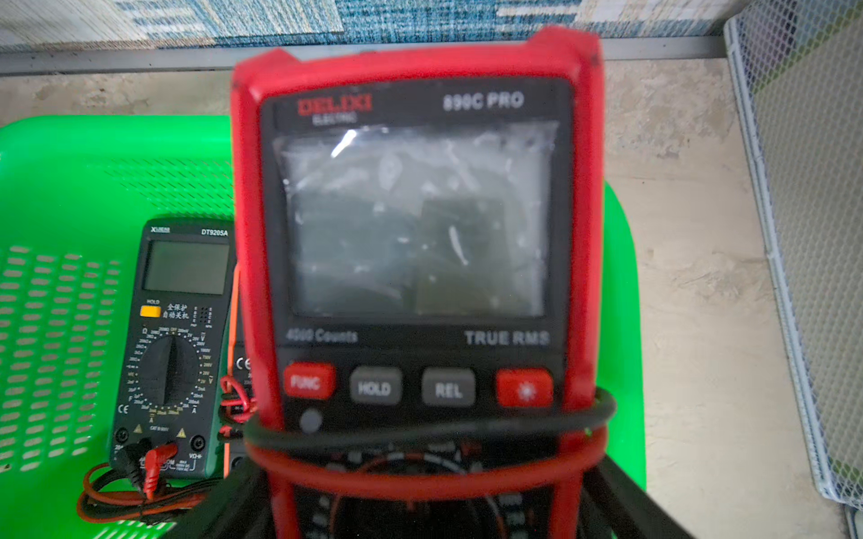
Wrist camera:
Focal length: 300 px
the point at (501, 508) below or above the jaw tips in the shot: Below.
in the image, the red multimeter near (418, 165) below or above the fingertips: Above.
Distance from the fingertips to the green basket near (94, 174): 257 mm.
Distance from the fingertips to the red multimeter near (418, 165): 77 mm.
